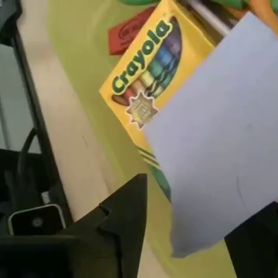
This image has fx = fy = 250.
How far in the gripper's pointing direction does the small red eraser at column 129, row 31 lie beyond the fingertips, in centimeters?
9.3 cm
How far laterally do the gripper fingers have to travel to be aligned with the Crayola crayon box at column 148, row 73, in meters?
left: 0.017 m
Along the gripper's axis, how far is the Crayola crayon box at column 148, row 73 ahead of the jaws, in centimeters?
4.8 cm
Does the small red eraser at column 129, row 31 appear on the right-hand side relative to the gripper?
nope
